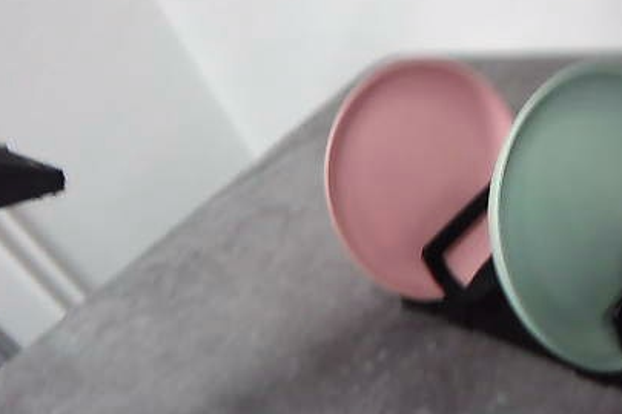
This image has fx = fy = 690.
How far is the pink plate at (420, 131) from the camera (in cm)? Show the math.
Real span ≈ 18.4 cm
Opposite edges: (363, 267), (448, 62)
Span in the image = √((448 − 363)² + (267 − 62)²) = 222 px
Distance = focal length × real span ÷ span in the image = 690 × 18.4 ÷ 222 = 57.2 cm
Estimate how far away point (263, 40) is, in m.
1.370
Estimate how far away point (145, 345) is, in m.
0.768
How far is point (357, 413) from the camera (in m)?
0.559
